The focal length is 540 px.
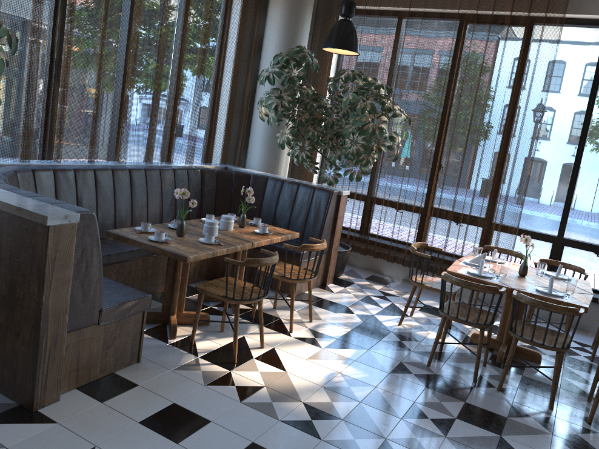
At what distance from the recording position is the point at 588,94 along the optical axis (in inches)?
246

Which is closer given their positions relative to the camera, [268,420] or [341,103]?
[268,420]

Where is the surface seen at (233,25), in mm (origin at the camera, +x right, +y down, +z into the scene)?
(-866, -2626, 6972)

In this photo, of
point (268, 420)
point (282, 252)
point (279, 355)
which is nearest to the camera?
point (268, 420)

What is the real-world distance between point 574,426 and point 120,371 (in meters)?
3.25

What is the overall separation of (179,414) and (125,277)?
187cm

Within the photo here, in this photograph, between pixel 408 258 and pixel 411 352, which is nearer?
pixel 411 352

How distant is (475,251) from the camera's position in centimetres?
541

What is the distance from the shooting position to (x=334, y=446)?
3.24 meters

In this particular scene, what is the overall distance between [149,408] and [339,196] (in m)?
3.52

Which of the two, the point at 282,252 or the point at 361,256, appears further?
the point at 361,256

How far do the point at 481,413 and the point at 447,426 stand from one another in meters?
0.41

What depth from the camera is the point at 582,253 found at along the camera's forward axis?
6417 millimetres

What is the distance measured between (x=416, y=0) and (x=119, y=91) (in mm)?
3835

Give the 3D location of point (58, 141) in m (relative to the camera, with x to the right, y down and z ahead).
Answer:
(-2.18, -0.75, 4.84)

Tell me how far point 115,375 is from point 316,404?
1.36 meters

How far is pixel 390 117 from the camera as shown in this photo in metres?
6.35

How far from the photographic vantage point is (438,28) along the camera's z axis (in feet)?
21.8

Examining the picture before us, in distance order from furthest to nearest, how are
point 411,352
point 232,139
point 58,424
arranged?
point 232,139 → point 411,352 → point 58,424

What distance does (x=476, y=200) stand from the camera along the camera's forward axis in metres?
6.59

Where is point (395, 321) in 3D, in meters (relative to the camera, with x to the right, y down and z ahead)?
(0.99, 1.00, 5.58)

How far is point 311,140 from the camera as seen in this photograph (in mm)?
6381

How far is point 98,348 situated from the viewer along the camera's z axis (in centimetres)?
350
